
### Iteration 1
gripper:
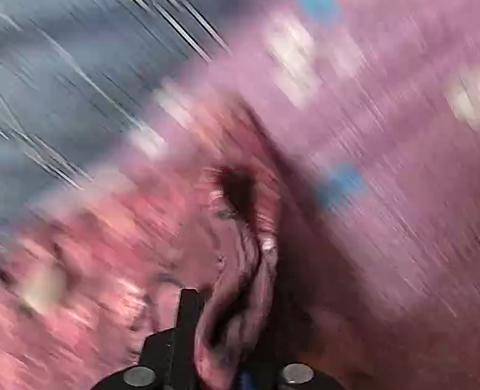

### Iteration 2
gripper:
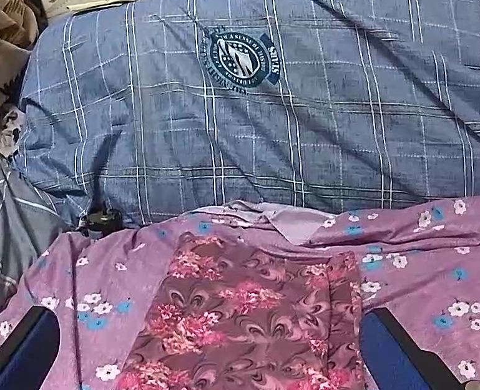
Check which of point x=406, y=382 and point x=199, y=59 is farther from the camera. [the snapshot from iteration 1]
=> point x=199, y=59
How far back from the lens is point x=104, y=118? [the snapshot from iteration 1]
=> 0.259 meters
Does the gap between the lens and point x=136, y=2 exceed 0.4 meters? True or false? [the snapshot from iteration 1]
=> false
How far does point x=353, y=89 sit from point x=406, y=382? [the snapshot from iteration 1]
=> 0.118 meters
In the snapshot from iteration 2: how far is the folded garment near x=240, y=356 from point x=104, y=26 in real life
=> 0.684 meters
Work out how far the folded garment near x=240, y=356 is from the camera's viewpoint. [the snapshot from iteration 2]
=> 0.319 meters
